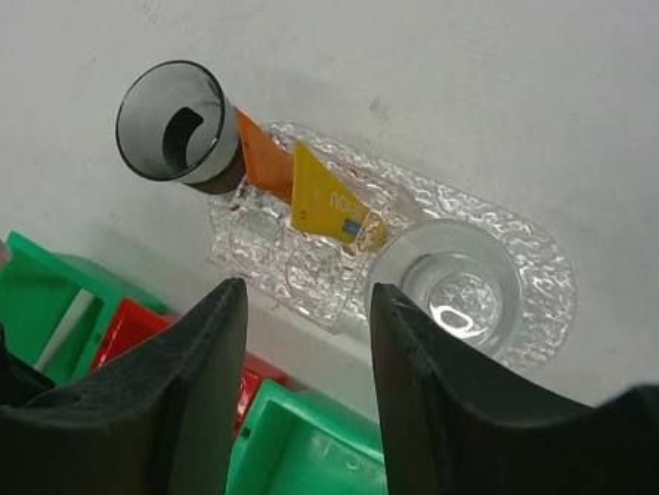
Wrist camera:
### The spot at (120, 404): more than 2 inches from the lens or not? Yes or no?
yes

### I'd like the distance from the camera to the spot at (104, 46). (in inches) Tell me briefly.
21.5 inches or so.

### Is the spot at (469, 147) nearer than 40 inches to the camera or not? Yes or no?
yes

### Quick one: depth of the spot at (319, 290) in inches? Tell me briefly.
Roughly 17.4 inches from the viewpoint.

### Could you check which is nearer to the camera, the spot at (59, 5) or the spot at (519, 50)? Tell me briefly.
That would be the spot at (519, 50).

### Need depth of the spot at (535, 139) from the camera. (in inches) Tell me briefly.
16.2 inches.

